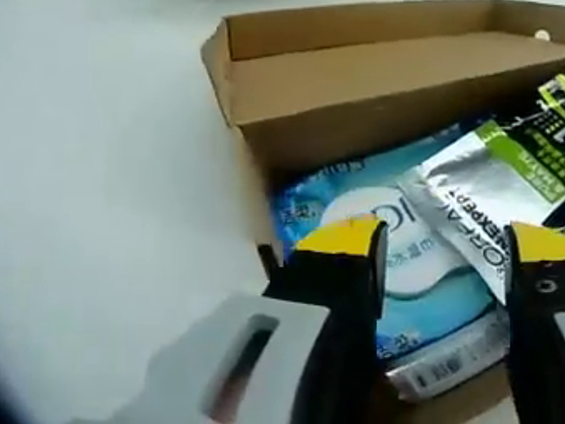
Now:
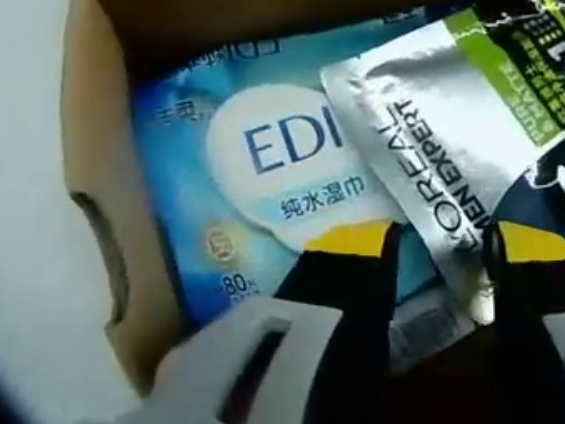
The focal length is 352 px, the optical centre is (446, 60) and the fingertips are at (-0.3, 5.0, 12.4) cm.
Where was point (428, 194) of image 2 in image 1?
[478, 244]
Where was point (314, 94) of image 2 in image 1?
[392, 191]
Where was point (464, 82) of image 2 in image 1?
[494, 170]
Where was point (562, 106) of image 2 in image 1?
out of view
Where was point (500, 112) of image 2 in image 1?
[522, 185]
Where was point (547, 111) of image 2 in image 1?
[557, 178]
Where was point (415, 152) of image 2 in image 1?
[467, 219]
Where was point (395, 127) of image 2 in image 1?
[451, 205]
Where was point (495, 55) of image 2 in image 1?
[514, 148]
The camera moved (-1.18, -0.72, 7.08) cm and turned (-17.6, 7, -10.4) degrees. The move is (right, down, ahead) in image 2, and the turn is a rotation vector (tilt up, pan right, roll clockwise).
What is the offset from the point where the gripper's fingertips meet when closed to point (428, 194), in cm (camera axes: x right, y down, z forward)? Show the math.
Same point in image 1: (478, 244)
Lens distortion: too large to triangulate
Estimated depth: about 12.7 cm
Right of the camera: about -0.7 cm
Down from the camera: about 5.1 cm
Offset = (right, down, depth) - fingertips = (-0.7, 5.1, 12.7) - (-0.3, 5.0, 12.4) = (-0.4, 0.1, 0.3) cm
Between the fingers? yes
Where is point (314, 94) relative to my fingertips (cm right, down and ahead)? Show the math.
Same point in image 1: (392, 191)
Lens distortion: too large to triangulate
Estimated depth: about 13.3 cm
Right of the camera: about -5.3 cm
Down from the camera: about 1.3 cm
Offset = (right, down, depth) - fingertips = (-5.3, 1.3, 13.3) - (-0.3, 5.0, 12.4) = (-5.0, -3.7, 0.9) cm
Between the fingers? no
